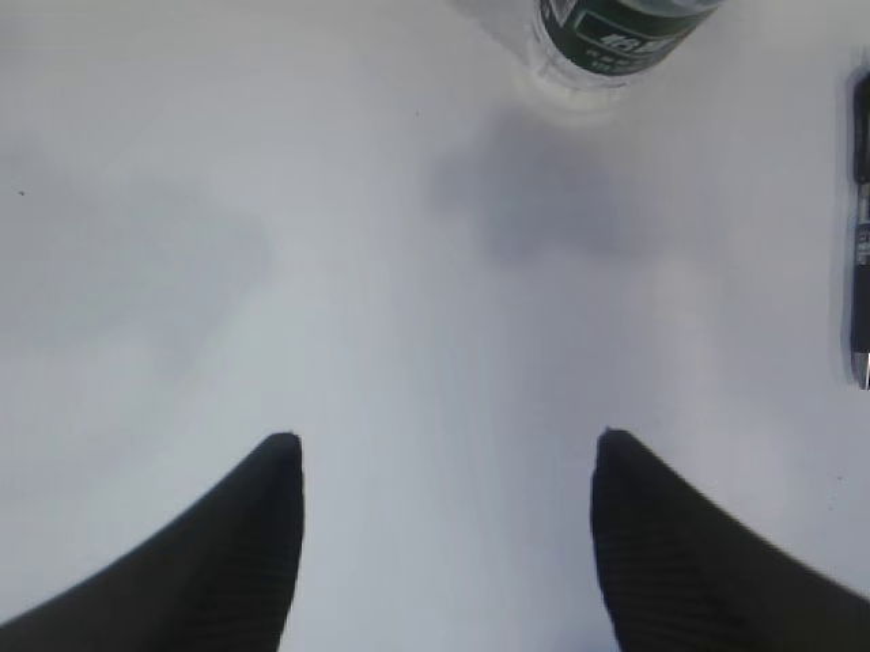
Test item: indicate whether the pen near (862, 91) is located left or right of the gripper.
Right
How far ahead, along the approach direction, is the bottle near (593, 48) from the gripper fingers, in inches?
~5.7 in
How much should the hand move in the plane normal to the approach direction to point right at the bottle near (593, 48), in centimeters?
Right: 5.1 cm, up: 7.2 cm
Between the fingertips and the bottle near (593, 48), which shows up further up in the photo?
The bottle near (593, 48)
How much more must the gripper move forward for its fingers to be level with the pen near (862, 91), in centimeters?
~19.3 cm
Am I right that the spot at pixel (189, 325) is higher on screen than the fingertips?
Yes
